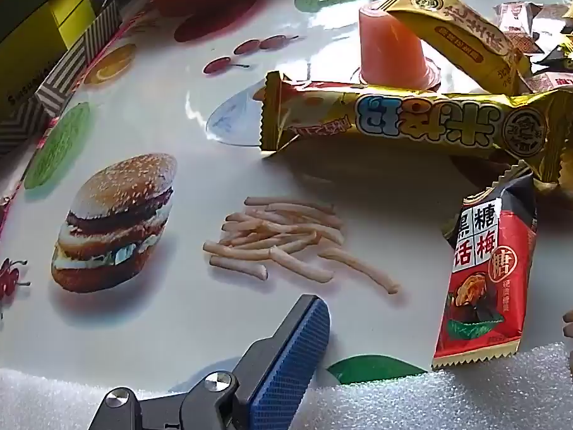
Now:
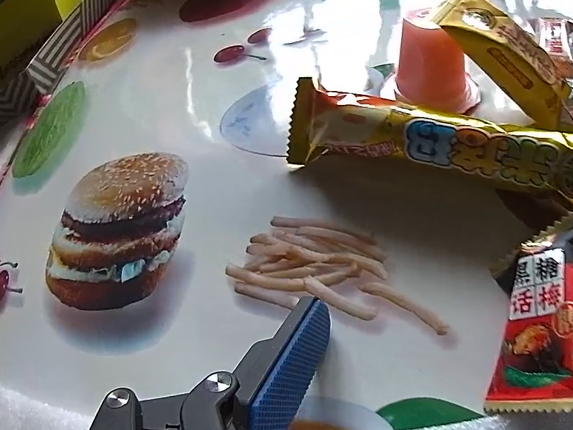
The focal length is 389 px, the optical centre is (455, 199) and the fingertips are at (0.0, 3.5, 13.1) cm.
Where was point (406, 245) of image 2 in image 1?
[363, 213]
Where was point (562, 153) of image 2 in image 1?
[505, 113]
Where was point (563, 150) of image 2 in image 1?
[505, 109]
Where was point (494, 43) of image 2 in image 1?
[440, 21]
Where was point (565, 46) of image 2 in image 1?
[523, 24]
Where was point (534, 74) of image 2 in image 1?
[482, 47]
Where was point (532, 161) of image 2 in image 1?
[475, 123]
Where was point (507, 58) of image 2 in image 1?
[454, 34]
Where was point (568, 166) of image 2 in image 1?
[512, 125]
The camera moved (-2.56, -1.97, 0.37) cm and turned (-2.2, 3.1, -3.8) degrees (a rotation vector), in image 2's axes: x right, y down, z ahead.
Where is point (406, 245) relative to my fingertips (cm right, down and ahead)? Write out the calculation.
Match in image 1: (363, 213)
Lens distortion: small
With the camera's turn undone = (363, 213) rotated by (2.2, -3.1, 3.8) degrees = (340, 191)
Disparity in x = 340 − 406 = -66 px
Pixels from centre = 340 − 455 = -115 px
Depth = (focal length × move right − pixels from centre × move ahead) ÷ disparity = (389 × (-2.56) − (-115) × 0.37) ÷ (-66) = (-995.84 − (-42.55)) ÷ (-66) = -953.29 ÷ (-66) = 14.4 cm
Right of the camera = (x − centre x) × depth ÷ focal length = (406 − 455) × 14.4 ÷ 389 = -1.8 cm
Down from the camera = (y − centre y) × depth ÷ focal length = (245 − 199) × 14.4 ÷ 389 = 1.7 cm
Offset = (right, down, depth) − fingertips = (-1.8, 1.7, 14.4) − (0.0, 3.5, 13.1) = (-1.8, -1.8, 1.3) cm
Between the fingers? no
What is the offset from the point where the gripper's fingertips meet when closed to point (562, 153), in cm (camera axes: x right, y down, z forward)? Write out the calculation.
Match in image 1: (505, 113)
Lens distortion: small
With the camera's turn undone = (505, 113) rotated by (2.2, -3.1, 3.8) degrees = (490, 101)
Disparity in x = 490 − 562 = -72 px
Pixels from centre = 490 − 455 = 35 px
Depth = (focal length × move right − pixels from centre × move ahead) ÷ disparity = (389 × (-2.56) − 35 × 0.37) ÷ (-72) = (-995.84 − 12.95) ÷ (-72) = -1008.79 ÷ (-72) = 14.0 cm
Right of the camera ≈ 4.0 cm
Down from the camera ≈ -1.7 cm
Offset = (right, down, depth) − fingertips = (4.0, -1.7, 14.0) − (0.0, 3.5, 13.1) = (4.0, -5.2, 0.9) cm
Between the fingers? no
